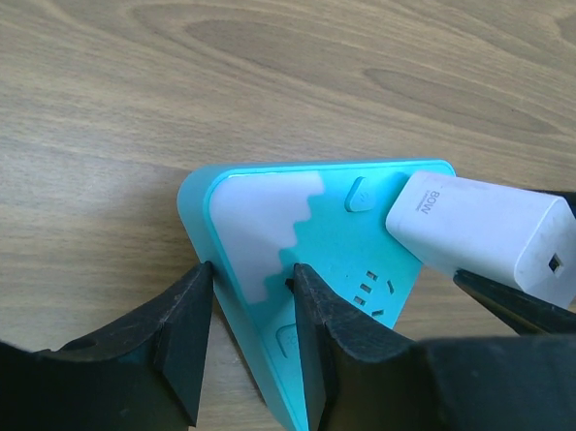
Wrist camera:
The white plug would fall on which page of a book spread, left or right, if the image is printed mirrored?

Left

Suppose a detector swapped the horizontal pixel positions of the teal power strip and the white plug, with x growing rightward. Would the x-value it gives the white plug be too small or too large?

Too small

